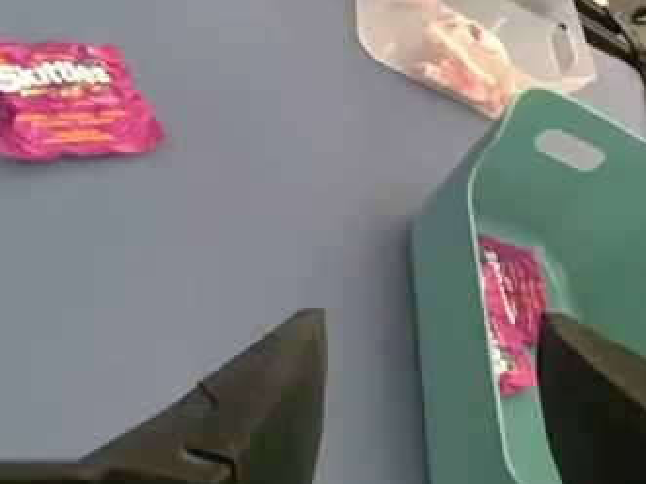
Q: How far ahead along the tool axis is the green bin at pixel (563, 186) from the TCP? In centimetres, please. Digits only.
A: 32.8
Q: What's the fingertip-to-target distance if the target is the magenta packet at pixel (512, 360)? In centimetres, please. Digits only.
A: 31.5
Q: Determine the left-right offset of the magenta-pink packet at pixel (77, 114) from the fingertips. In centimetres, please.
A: left: 16.0
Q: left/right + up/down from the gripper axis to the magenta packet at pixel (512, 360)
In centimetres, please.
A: right: 7.4 and down: 16.9
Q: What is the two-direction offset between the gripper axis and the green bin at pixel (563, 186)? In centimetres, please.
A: right: 11.6 and down: 7.4
